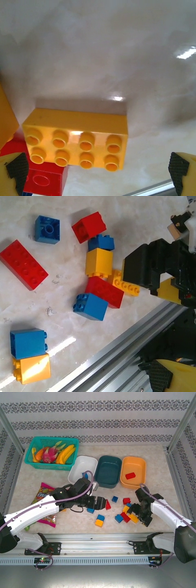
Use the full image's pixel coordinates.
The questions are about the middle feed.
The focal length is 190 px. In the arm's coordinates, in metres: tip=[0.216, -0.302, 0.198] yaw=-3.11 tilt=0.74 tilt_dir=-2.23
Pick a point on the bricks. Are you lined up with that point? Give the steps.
Bricks: at (22, 265)
Going straight down, the gripper lands at: (3, 334)
Error right in the image ≈ 0.018 m
Error up in the image ≈ 0.091 m
Image right, in the arm's axes = (cos(yaw), sin(yaw)) = (cos(-3.11), sin(-3.11)) = (-1.000, -0.032)
Image up, in the arm's axes = (-sin(yaw), cos(yaw)) = (0.032, -1.000)
Move = error right * image right + error up * image up = 0.018 * (-1.000, -0.032) + 0.091 * (0.032, -1.000) = (-0.015, -0.092) m
Goal = tip + move = (0.216, -0.302) + (-0.015, -0.092) = (0.201, -0.394) m
Length of the move = sqrt((-0.015)^2 + (-0.092)^2) = 0.093 m
Lined up (within 0.02 m)? 0.093 >= 0.02, so no
